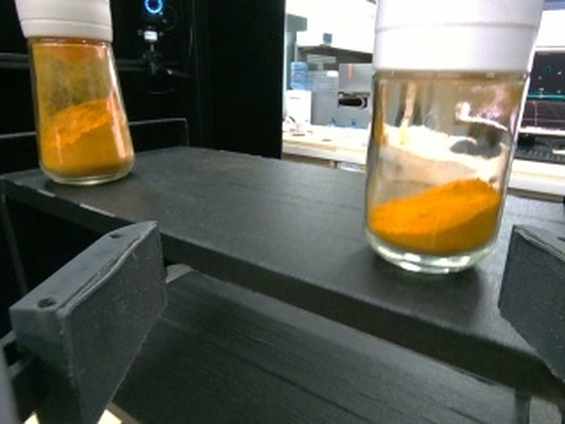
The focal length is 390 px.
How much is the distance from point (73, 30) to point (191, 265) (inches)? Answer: 7.0 inches
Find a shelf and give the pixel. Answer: (274, 239)
